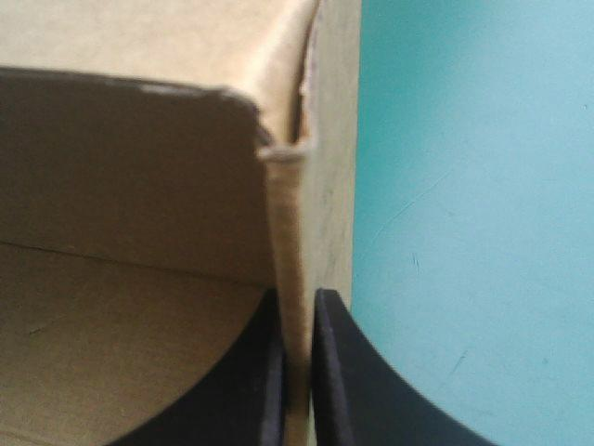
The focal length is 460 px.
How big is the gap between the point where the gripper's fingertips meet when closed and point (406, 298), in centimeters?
13.8

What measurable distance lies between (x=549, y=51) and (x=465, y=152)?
10.8cm

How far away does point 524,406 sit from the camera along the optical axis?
8.32 inches

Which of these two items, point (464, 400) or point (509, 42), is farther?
point (509, 42)

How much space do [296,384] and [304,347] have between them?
1.0 centimetres

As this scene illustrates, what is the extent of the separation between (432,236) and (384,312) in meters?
0.054

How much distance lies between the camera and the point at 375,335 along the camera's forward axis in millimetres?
237

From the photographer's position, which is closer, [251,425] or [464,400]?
[251,425]

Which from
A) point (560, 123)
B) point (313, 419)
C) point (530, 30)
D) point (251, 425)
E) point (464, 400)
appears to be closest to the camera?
point (251, 425)

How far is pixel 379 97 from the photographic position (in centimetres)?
32.7

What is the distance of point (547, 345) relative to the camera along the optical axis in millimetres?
224

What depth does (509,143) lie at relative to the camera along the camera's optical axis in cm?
28.9

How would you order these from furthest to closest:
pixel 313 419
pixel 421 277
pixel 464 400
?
1. pixel 421 277
2. pixel 464 400
3. pixel 313 419

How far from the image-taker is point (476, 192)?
0.900ft

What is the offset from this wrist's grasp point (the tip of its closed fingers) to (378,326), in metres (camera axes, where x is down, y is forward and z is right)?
(0.033, 0.118, 0.041)

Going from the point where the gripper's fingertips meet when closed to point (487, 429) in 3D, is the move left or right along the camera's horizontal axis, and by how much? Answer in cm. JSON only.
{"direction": "right", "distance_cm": 8.5}

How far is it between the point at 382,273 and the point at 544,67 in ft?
0.624

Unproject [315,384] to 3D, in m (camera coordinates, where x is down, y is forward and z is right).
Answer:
(0.039, 0.098, 0.004)

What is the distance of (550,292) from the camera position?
0.778ft

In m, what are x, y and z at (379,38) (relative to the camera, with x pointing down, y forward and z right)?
(-0.127, 0.360, 0.065)

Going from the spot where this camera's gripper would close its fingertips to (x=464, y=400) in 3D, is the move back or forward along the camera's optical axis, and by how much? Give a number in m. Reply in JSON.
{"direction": "forward", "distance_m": 0.094}

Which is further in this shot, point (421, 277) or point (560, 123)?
point (560, 123)

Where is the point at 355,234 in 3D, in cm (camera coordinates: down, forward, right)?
(2.0, 27.1, 3.5)

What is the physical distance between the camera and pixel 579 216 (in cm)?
25.6

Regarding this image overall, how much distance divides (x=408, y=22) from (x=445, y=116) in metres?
0.101

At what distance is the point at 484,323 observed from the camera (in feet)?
0.766

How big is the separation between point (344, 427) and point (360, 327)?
183 millimetres
